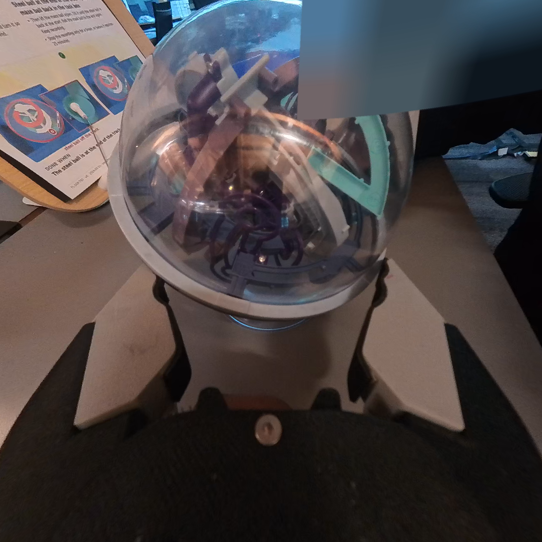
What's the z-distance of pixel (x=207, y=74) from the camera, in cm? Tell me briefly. Pixel (x=207, y=74) lies at roughly 8.8 cm from the camera.
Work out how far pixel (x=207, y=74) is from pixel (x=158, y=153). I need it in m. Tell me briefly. A straight line from pixel (x=207, y=74) to pixel (x=158, y=153) would be 0.036 m long.
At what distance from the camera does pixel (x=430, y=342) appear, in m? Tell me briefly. Along the camera's viewing axis, pixel (x=430, y=342) is 0.074 m out.
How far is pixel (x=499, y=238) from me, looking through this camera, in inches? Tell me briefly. From where the picture was taken, pixel (x=499, y=238) is about 47.3 in away.
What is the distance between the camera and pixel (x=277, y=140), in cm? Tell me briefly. The distance from the camera to pixel (x=277, y=140) is 8.4 cm.
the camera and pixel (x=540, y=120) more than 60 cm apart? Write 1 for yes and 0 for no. 0
